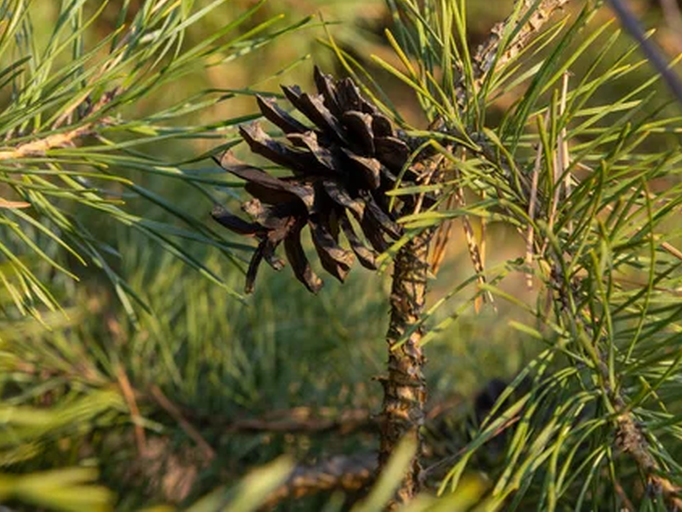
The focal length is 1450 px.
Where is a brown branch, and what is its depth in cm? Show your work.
Location: (404, 364)
Endpoints: (395, 506), (414, 238)
Apparent span = sqrt((414 - 395)**2 + (506 - 238)**2) = 269 px
True span ~ 5.6 cm
Distance = focal length * true span / apparent span = 1450 * 5.6 / 269 = 30.2 cm
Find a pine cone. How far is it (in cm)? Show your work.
Location: (322, 181)
Endpoints: (249, 291), (362, 96)
Apparent span = sqrt((362 - 249)**2 + (291 - 96)**2) = 225 px
True span ~ 4.7 cm
Distance = focal length * true span / apparent span = 1450 * 4.7 / 225 = 30.3 cm
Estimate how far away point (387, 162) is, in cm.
30.1
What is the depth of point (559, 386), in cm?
29.7
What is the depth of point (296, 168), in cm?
30.6
